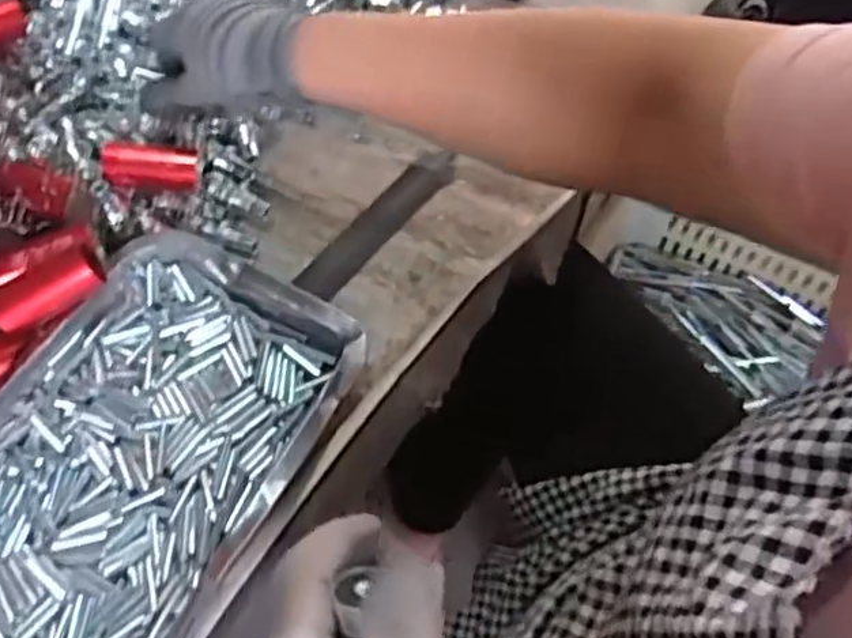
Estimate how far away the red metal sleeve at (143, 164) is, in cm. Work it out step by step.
Opposite edges: (99, 161), (200, 172)
Physical size ≈ 6.6 cm
Size in the image = √((200 − 99)² + (172 − 161)²) = 102 px
Focal length ≈ 780 px
Depth = focal length × physical size / size in the image = 780 × 6.6 / 102 = 50.5 cm
